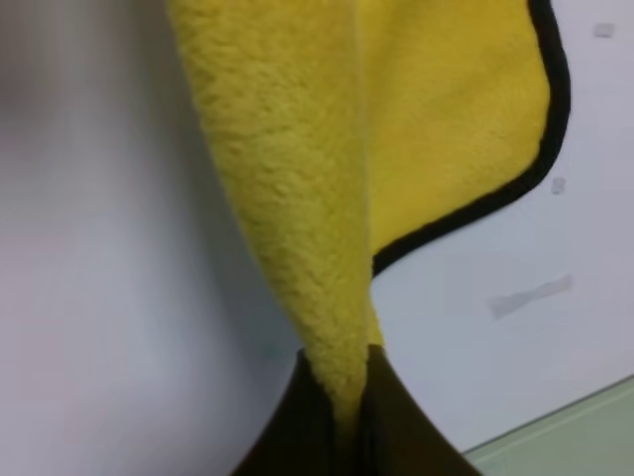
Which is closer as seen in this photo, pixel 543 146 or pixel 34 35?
pixel 34 35

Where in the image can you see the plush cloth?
(288,179)

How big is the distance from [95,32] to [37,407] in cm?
14.8

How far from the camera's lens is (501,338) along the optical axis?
290 millimetres

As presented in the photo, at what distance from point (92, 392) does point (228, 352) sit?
2.22 inches

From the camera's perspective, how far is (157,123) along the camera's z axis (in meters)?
0.229

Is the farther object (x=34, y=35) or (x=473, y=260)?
(x=473, y=260)

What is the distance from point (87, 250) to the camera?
0.235 meters

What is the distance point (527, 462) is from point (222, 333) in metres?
0.173

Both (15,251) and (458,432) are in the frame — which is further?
(458,432)

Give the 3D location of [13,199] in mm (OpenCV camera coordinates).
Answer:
(-112, -14, 224)

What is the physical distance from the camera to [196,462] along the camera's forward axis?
10.56 inches

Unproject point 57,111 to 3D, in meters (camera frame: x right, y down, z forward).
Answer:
(-0.094, -0.046, 0.220)

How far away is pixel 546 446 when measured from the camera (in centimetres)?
31.0

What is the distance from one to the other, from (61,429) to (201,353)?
6.4 centimetres

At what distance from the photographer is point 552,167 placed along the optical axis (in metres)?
0.272

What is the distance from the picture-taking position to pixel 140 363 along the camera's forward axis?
251mm

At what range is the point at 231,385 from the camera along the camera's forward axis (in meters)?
0.263
